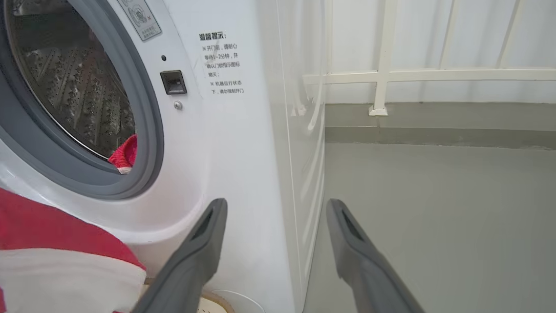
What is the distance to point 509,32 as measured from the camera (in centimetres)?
92.0

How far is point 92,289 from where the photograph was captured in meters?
0.243

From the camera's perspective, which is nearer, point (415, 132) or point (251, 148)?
point (251, 148)

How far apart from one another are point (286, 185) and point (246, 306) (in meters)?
0.275

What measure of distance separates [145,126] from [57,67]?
1.536 ft

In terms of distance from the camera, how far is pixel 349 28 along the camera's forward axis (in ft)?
3.780

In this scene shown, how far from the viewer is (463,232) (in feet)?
2.085

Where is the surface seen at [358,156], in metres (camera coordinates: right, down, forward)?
(0.314, 0.002, 1.006)

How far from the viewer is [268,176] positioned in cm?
25.7

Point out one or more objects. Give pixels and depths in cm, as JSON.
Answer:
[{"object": "notice", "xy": [221, 63], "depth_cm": 20.9}, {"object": "washing machine", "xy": [248, 196], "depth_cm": 27.8}]

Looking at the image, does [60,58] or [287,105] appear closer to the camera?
[287,105]

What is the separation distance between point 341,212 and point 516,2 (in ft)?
4.076

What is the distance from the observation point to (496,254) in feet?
1.865

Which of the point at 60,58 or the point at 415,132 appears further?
the point at 415,132

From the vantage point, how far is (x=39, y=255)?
0.710ft

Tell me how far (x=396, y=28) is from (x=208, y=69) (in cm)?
114.0

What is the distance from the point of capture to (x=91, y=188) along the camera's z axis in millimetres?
385

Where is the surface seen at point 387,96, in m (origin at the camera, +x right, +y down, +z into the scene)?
(0.524, -0.284, 1.261)
